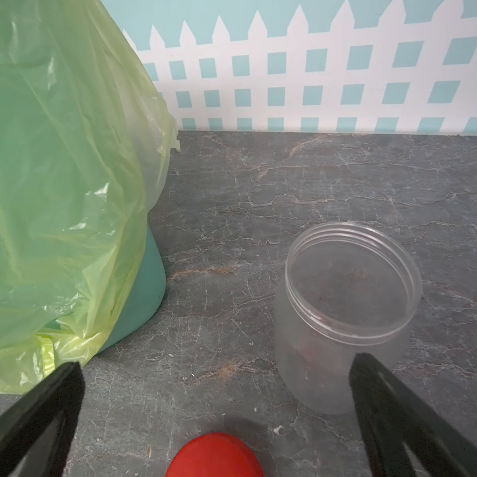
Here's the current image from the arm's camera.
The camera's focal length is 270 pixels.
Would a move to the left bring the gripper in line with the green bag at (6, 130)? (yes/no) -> Yes
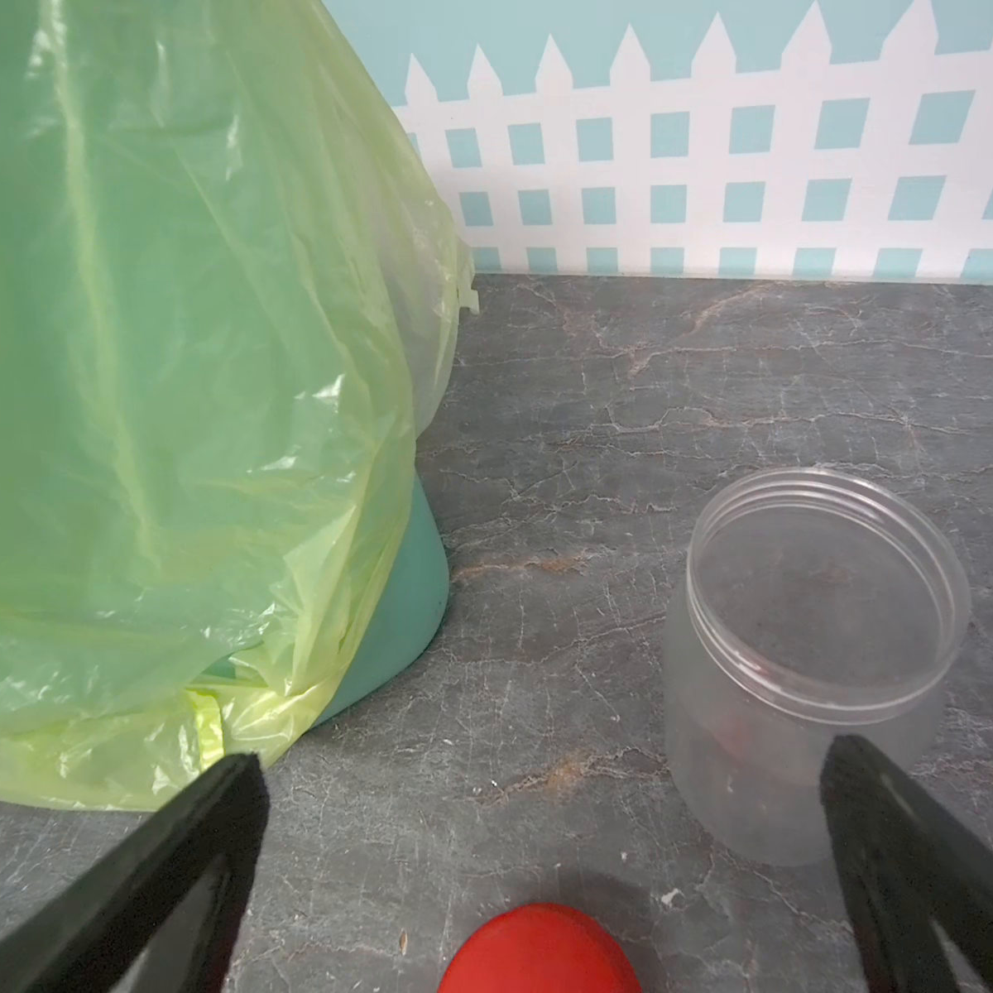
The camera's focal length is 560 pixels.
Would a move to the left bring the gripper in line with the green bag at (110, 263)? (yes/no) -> Yes
